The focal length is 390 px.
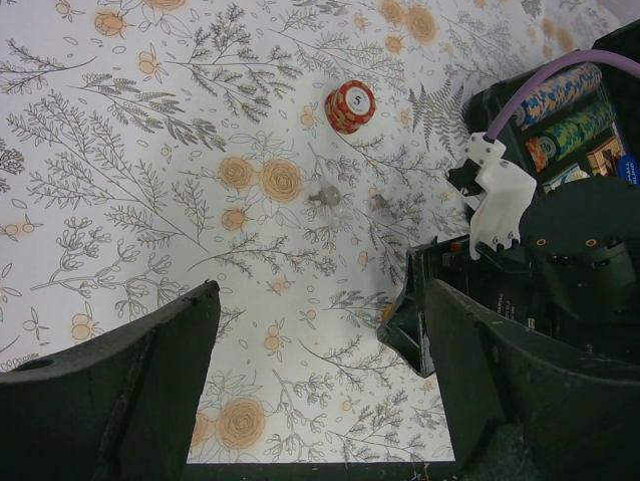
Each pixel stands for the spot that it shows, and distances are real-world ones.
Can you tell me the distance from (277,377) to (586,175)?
40.9 cm

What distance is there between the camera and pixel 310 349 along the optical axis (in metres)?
0.34

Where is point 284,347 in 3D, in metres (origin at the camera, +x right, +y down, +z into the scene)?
(-0.030, 0.091, 0.332)

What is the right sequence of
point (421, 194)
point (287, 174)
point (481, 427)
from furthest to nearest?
point (421, 194)
point (287, 174)
point (481, 427)

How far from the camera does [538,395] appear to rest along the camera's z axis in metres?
0.07

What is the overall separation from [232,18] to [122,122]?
0.14 meters

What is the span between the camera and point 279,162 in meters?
0.35

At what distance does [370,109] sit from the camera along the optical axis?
1.213 ft

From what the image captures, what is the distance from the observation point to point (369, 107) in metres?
0.37

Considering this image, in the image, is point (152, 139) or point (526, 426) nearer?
point (526, 426)

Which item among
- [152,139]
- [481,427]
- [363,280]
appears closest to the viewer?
[481,427]

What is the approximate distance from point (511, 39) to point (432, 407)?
478mm

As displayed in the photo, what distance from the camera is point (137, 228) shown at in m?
0.29

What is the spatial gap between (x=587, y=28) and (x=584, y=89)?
233 mm

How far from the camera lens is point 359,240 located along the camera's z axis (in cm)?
37.8

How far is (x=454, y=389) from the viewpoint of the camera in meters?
0.12

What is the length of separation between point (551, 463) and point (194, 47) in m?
0.35

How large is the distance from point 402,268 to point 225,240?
0.18 m

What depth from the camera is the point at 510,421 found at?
0.265ft

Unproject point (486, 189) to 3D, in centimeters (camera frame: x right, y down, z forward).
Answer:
(11.5, -3.5, 26.9)

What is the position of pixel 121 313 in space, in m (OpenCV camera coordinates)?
(-0.141, 0.052, 0.280)

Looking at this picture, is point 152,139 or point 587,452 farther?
point 152,139

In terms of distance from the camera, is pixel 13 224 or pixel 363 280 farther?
pixel 363 280
